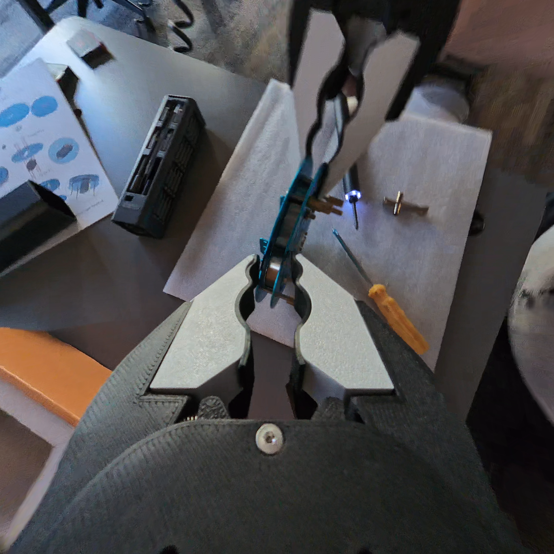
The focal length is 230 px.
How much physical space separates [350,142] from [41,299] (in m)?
0.36

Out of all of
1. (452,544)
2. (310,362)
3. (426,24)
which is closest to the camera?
(452,544)

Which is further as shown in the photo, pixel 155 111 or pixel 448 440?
pixel 155 111

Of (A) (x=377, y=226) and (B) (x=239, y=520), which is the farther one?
(A) (x=377, y=226)

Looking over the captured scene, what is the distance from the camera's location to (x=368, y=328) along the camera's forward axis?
82 mm

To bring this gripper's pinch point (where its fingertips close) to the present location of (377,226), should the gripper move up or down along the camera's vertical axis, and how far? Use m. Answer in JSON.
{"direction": "up", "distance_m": 0.041}

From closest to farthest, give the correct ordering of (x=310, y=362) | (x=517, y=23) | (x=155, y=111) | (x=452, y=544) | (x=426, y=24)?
(x=452, y=544) → (x=310, y=362) → (x=426, y=24) → (x=517, y=23) → (x=155, y=111)

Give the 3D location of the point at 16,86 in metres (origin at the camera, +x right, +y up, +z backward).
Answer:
(-0.375, 0.275, -0.335)

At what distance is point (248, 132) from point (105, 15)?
2.13 metres

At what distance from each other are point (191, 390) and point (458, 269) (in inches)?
10.70

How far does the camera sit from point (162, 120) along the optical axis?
267 millimetres

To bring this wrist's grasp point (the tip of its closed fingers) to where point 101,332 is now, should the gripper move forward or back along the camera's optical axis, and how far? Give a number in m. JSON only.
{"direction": "forward", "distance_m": 0.098}

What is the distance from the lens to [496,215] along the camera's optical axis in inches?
9.76

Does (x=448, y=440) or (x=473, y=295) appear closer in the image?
(x=448, y=440)

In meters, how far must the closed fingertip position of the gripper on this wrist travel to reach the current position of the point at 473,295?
0.21

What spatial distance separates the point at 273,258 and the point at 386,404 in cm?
10.4

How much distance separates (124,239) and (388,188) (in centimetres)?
31.3

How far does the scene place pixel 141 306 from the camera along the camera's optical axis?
0.26 m

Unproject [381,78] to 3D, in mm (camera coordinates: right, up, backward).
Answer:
(64, 122, -143)

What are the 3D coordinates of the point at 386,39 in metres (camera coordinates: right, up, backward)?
(0.066, 0.145, -0.141)

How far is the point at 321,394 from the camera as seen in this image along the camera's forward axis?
70mm

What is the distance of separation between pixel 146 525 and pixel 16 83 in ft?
1.84

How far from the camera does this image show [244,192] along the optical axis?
27.7cm

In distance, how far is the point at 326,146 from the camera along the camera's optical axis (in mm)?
282

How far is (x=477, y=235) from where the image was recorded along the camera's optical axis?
0.801ft

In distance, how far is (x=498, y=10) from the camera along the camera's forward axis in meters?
0.18

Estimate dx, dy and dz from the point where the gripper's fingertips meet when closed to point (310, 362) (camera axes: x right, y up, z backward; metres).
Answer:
(0.011, -0.040, 0.082)
